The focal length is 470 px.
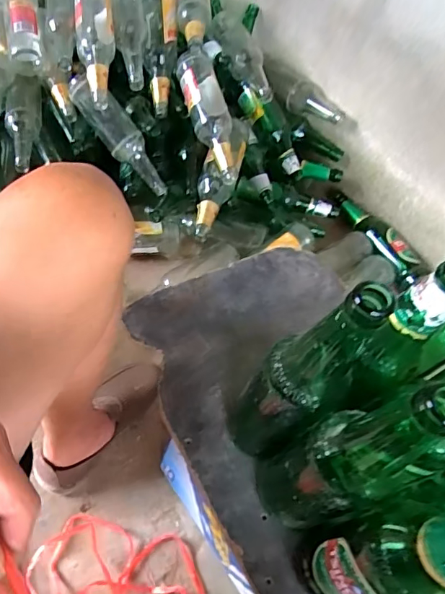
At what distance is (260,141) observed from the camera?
1093mm

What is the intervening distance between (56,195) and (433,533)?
0.340 meters

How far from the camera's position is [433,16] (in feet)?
2.906

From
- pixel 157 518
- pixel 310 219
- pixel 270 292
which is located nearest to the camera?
pixel 270 292

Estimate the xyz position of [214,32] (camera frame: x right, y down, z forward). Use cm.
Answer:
(-3.0, -60.2, 111.9)

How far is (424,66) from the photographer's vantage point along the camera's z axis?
93.3cm

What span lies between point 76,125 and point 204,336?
0.615 meters

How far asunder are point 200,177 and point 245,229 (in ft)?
0.519

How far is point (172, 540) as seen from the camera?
2.329 ft

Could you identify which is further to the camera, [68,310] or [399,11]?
[399,11]

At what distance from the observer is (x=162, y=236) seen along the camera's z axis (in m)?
1.015

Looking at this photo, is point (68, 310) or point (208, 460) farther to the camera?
point (208, 460)

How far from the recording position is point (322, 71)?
1.118 m

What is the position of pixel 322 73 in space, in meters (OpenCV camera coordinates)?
(0.207, -0.488, 1.119)

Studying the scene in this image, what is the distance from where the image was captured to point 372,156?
1082 millimetres

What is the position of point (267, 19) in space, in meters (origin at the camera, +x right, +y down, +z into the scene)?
(0.092, -0.648, 1.172)

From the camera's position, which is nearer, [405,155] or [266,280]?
[266,280]

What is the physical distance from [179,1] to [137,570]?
40.62 inches

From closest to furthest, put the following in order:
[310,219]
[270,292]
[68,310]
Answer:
[68,310] → [270,292] → [310,219]

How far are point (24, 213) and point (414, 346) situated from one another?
1.032ft

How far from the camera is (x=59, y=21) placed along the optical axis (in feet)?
2.990

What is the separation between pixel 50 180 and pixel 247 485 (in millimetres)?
350

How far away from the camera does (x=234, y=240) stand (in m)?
1.041
